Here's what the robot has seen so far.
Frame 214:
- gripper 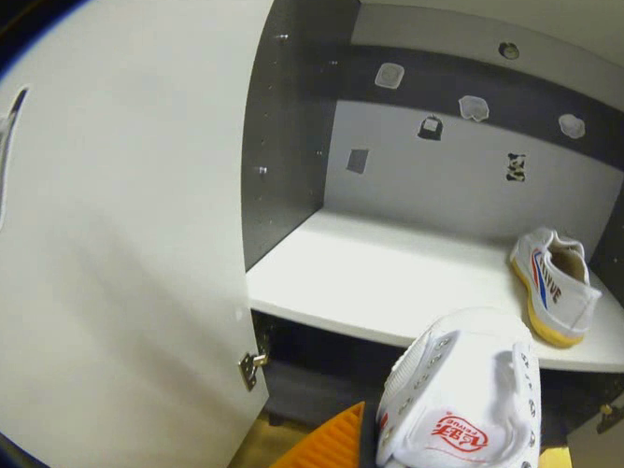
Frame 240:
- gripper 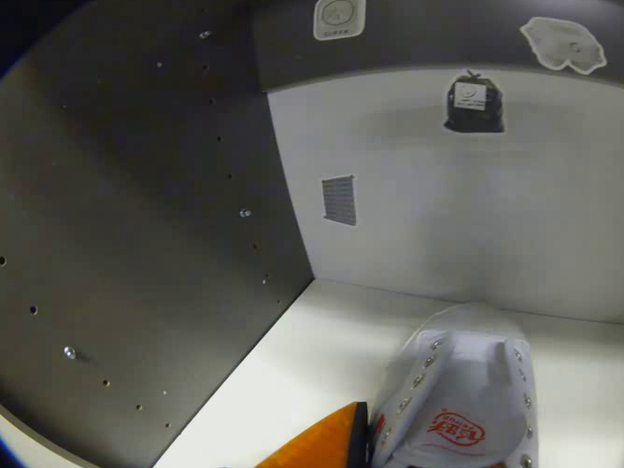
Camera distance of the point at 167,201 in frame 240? Maybe 15.7 cm.
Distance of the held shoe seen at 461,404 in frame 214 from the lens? Roughly 8.9 cm from the viewpoint.
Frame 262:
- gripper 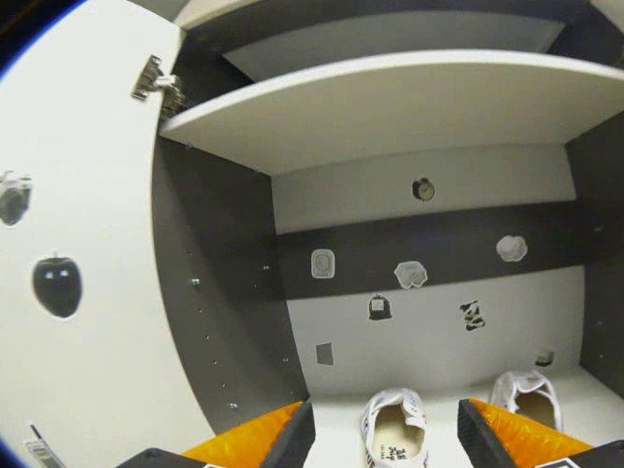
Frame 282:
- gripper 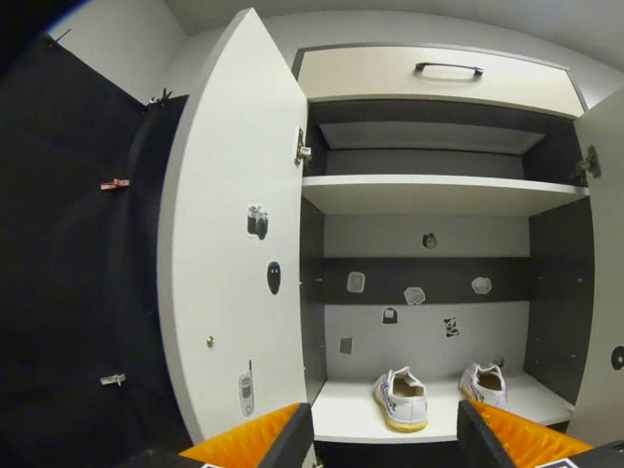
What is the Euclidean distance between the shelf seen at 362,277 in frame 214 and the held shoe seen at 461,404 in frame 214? It comes to 24.4 cm.
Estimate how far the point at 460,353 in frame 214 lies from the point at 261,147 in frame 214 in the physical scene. 24.8 cm
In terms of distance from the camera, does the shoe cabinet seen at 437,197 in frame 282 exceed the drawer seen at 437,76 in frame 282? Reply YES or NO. YES.
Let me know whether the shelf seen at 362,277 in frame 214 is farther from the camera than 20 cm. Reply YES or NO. YES.
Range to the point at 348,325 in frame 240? The camera is 24.8 cm from the point at 348,325 in frame 240.
